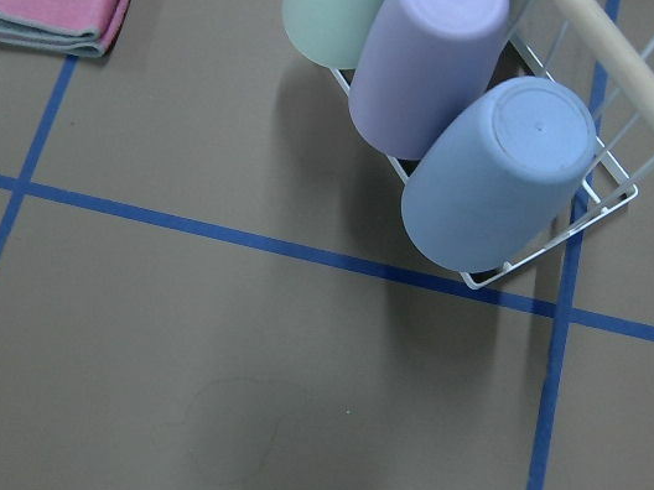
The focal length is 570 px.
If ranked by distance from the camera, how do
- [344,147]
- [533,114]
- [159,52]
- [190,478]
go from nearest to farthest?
[533,114] → [190,478] → [344,147] → [159,52]

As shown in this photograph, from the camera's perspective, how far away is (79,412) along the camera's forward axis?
0.388m

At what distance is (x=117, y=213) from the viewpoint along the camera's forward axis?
0.420 metres

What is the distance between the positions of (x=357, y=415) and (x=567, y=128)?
0.738 ft

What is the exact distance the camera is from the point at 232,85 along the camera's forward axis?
0.439 meters

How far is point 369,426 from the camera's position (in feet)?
1.231

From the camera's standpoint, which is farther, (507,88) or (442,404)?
(442,404)

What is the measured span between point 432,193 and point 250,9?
0.835ft

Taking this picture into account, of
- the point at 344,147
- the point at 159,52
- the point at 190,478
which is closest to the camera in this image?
the point at 190,478

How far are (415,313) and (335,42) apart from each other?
18.5 centimetres

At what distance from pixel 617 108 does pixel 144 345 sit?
1.243 feet

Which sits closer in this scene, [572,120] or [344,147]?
[572,120]

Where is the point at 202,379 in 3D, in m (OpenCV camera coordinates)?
(-0.085, 0.091, 0.389)

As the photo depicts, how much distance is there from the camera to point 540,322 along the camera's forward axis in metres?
0.384

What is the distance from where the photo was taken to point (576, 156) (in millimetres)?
244

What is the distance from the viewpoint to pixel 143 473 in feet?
1.237

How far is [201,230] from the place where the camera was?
0.413 metres

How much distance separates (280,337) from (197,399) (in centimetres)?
6.9

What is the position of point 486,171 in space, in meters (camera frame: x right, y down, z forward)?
(0.070, -0.032, 0.251)

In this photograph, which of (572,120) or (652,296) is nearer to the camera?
(572,120)

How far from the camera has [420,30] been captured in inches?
10.44

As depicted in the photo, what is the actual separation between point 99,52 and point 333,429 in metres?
0.334

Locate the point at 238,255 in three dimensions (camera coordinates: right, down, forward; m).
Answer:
(-0.063, 0.008, 0.407)
